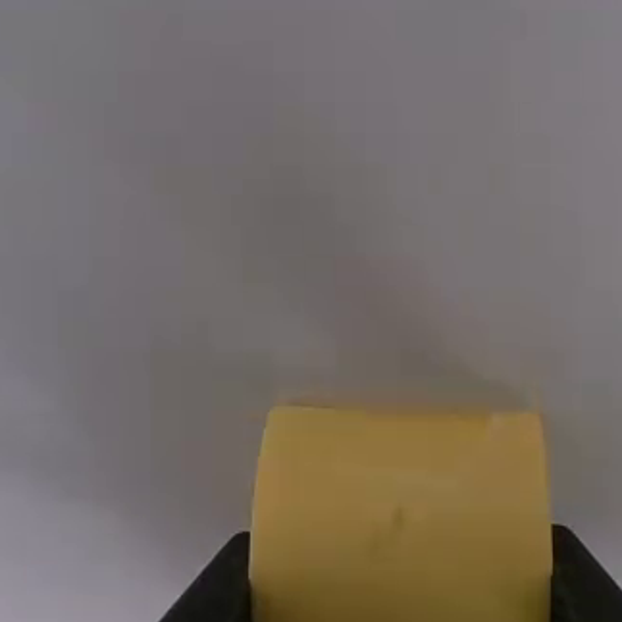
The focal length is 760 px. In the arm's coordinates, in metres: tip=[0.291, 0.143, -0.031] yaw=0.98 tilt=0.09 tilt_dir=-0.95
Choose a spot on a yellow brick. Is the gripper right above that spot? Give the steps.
Yellow brick: at (401, 499)
Where the gripper would land: (404, 572)
Offset right in the image ≈ 0.000 m
Offset up in the image ≈ 0.018 m
Image right, in the arm's axes = (cos(yaw), sin(yaw)) = (cos(0.98), sin(0.98)) = (0.557, 0.830)
Image up, in the arm's axes = (-sin(yaw), cos(yaw)) = (-0.830, 0.557)
Move = offset right × image right + offset up × image up = 0.000 × (0.557, 0.830) + 0.018 × (-0.830, 0.557) = (-0.015, 0.010) m
Goal = tip + move = (0.291, 0.143) + (-0.015, 0.010) = (0.276, 0.153) m
Distance to move = √((-0.015)² + 0.010²) = 0.018 m
Lined up (within 0.02 m)? 0.018 < 0.02, so yes
